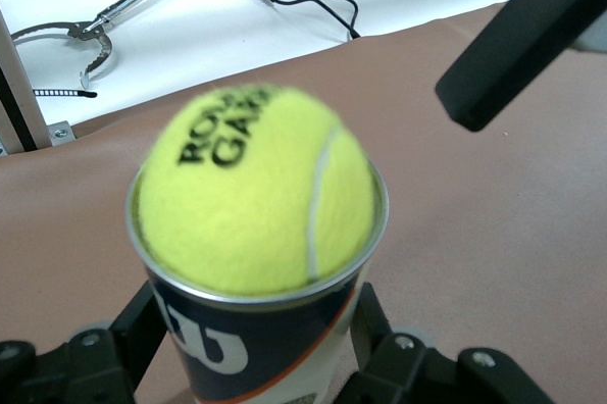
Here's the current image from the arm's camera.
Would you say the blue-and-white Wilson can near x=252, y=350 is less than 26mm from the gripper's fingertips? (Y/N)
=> N
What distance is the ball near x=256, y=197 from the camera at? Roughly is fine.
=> 96mm
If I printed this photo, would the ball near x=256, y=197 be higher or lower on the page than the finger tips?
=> higher
